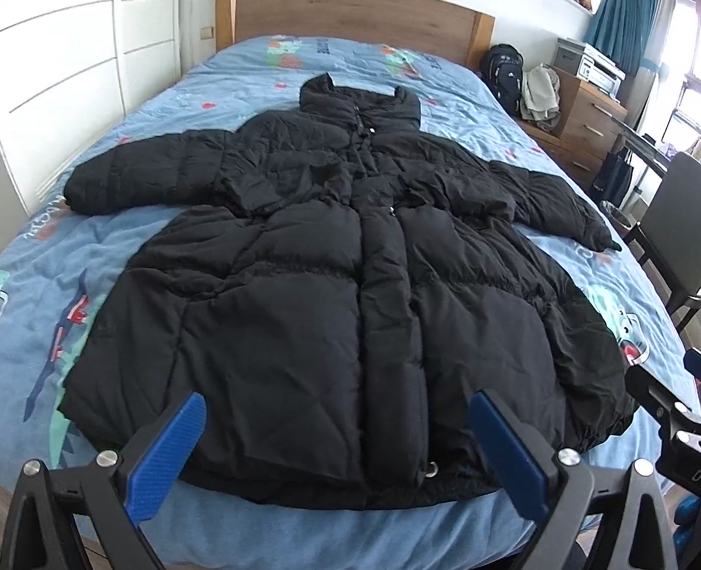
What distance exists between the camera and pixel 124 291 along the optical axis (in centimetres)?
26.4

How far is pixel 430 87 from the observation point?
1115 mm

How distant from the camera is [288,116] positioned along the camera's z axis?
0.551 metres

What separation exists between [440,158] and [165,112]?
0.805 metres

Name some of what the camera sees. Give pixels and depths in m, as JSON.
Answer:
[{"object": "bed", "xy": [290, 548], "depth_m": 0.194}, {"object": "black coat", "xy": [342, 281], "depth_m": 0.289}]

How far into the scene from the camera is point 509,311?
0.918ft

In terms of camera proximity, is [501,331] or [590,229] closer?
[501,331]

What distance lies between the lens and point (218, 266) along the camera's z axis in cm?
28.8

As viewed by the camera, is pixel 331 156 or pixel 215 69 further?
pixel 215 69

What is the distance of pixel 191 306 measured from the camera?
0.842ft

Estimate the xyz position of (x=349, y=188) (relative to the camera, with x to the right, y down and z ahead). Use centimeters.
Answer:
(0.0, -13.9, 43.7)

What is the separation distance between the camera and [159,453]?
6.8 cm

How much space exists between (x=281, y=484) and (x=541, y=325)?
29.0 cm

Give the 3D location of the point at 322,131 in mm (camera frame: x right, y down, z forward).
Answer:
(-51, -293, 548)

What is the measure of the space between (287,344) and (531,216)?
0.490 meters

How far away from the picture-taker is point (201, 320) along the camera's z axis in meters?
0.250

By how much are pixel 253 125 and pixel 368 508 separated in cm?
62.5

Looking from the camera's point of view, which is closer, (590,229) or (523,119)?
(590,229)
